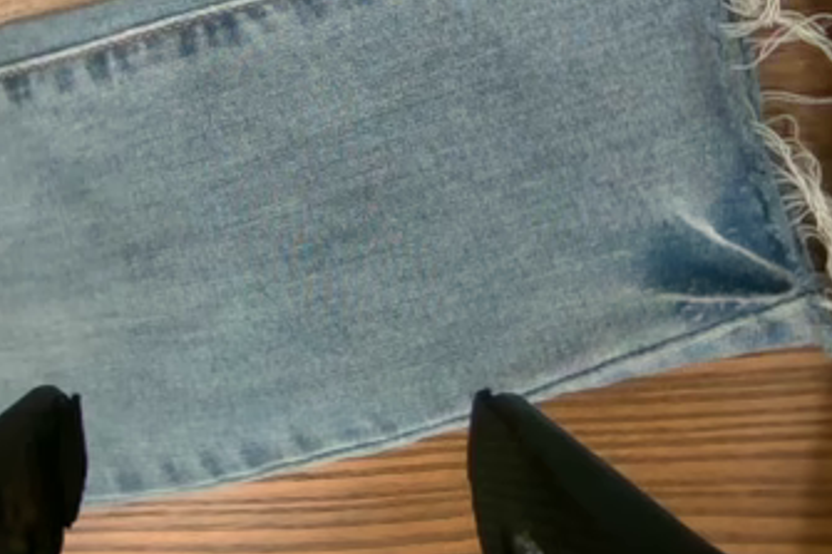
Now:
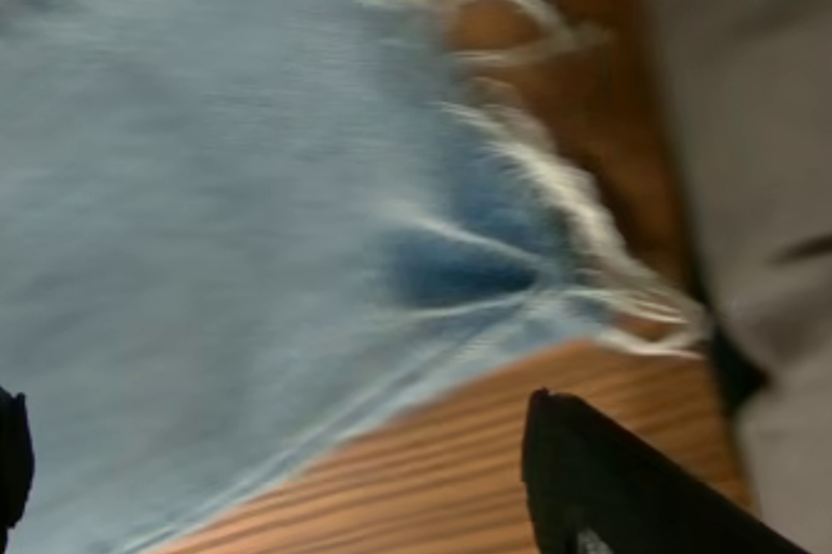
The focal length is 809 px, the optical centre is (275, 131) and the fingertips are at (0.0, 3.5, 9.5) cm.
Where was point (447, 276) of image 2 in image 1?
[702, 270]
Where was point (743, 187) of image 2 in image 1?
out of view
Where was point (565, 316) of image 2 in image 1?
[805, 322]
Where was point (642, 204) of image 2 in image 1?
out of view
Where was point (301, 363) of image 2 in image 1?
[551, 318]
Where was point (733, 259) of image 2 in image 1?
out of view
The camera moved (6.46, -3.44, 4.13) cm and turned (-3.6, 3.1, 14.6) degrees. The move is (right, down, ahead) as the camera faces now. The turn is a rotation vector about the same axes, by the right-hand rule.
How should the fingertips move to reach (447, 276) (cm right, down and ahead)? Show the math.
In image 1: (702, 270)
Lens distortion: small
With the camera's turn undone = (702, 270) rotated by (3.6, -3.1, -14.6) degrees = (660, 113)
Shift in x = 660 - 447 = 213 px
Pixels from centre = 660 - 275 = 385 px
Depth = (focal length · move right - pixels from centre · move ahead) / shift = (809 · 6.46 - 385 · 4.13) / 213 = (5226.14 - 1590.05) / 213 = 3636.09 / 213 = 17.1 cm
Right of the camera = (x - centre x) · depth / focal length = (447 - 275) · 17.1 / 809 = 3.6 cm
Down from the camera = (y - centre y) · depth / focal length = (276 - 131) · 17.1 / 809 = 3.1 cm
Offset = (right, down, depth) - fingertips = (3.6, 3.1, 17.1) - (0.0, 3.5, 9.5) = (3.6, -0.4, 7.6) cm
Between the fingers? no
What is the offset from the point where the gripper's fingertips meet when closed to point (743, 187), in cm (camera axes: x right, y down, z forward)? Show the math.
In image 1: out of view, so can't triangulate
Depth ≈ 12.5 cm
Right of the camera = (x - centre x) · depth / focal length = (743 - 275) · 12.5 / 809 = 7.2 cm
Down from the camera = (y - centre y) · depth / focal length = (187 - 131) · 12.5 / 809 = 0.9 cm
Offset = (right, down, depth) - fingertips = (7.2, 0.9, 12.5) - (0.0, 3.5, 9.5) = (7.2, -2.6, 3.0) cm
Between the fingers? no
